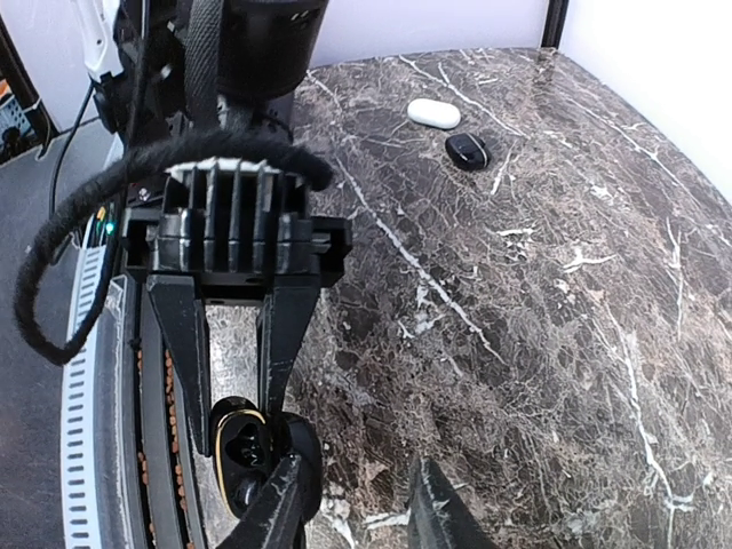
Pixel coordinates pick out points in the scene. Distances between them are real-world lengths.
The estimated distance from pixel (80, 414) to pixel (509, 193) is 0.460 metres.
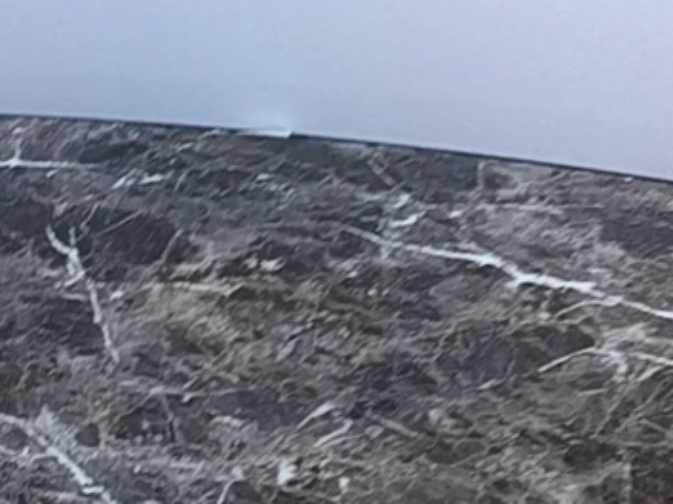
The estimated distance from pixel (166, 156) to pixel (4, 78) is 0.271 metres.
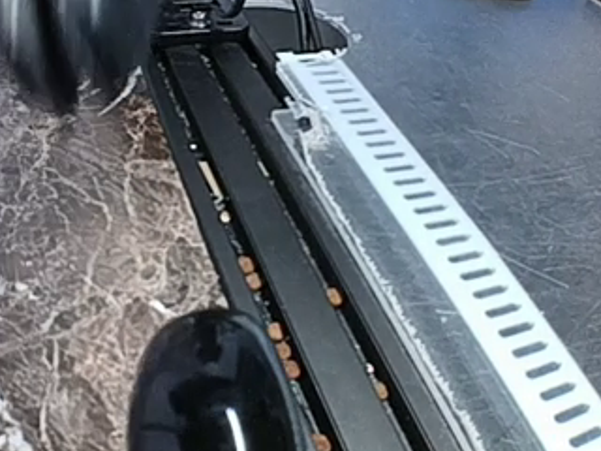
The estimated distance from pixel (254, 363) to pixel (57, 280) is 0.186 metres.
